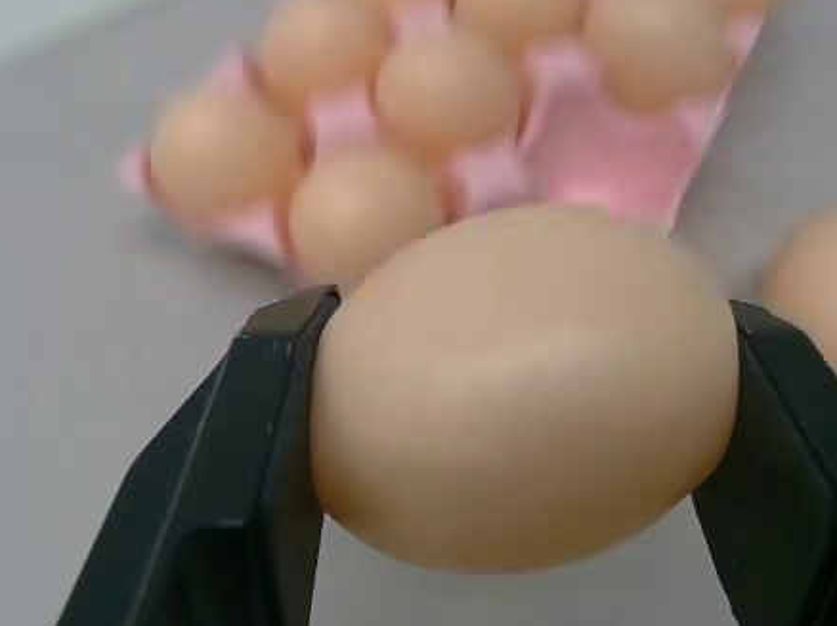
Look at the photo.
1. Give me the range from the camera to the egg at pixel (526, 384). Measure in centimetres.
7.1 centimetres
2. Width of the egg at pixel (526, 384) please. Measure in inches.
1.7 inches
